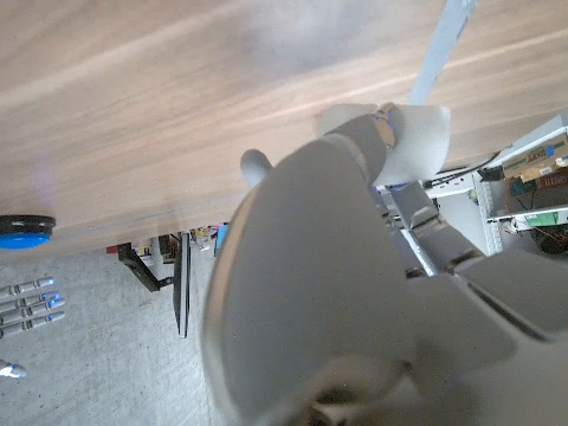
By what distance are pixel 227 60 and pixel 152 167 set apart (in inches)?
7.45

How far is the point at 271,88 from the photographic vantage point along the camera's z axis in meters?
0.201

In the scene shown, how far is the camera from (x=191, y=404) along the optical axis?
1682mm

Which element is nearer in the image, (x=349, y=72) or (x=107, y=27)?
(x=107, y=27)

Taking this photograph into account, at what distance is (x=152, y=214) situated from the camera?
54.9 centimetres

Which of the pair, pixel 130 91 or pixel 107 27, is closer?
pixel 107 27

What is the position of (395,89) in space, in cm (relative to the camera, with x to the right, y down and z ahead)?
(9.7, -9.7, 22.7)

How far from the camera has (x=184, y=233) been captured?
1.070 m

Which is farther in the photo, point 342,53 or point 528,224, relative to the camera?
point 528,224

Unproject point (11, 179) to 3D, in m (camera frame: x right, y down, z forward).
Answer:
(-0.283, -0.031, 0.288)

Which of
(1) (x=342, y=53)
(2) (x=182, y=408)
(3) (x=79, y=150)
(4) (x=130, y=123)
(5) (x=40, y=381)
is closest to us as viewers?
(1) (x=342, y=53)

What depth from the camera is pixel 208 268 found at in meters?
2.165

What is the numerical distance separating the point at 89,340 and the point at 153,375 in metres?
0.443

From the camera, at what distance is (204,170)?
0.348 metres

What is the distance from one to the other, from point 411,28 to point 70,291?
143.1 cm

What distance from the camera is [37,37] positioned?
0.449 ft

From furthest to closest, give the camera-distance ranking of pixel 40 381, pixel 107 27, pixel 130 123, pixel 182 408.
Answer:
pixel 182 408 > pixel 40 381 > pixel 130 123 > pixel 107 27

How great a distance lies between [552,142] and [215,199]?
170.3cm

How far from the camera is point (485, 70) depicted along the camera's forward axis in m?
0.218

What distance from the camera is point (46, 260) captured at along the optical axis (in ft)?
3.527

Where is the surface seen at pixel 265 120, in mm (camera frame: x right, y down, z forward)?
(-16, -77, 245)

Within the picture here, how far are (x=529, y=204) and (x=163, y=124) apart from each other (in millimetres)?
2418

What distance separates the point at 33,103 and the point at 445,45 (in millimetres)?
278
